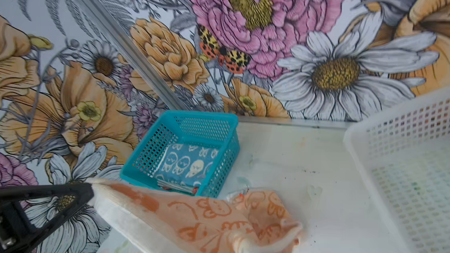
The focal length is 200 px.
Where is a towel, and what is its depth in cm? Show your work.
Position in the image: (185, 163)
Endpoints: (181, 184), (189, 144)
Span in the image = sqrt((189 - 181)^2 + (184 - 144)^2) = 41 px
Real span: about 12.8 cm
Depth = focal length * real span / span in the image = 200 * 12.8 / 41 = 62.4 cm
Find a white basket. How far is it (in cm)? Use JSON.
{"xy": [446, 155], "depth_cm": 39.4}
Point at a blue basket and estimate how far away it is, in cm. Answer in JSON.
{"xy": [197, 128], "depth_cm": 69.0}
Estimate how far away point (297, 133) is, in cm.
56.8
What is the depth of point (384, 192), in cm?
40.3
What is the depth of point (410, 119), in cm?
38.1
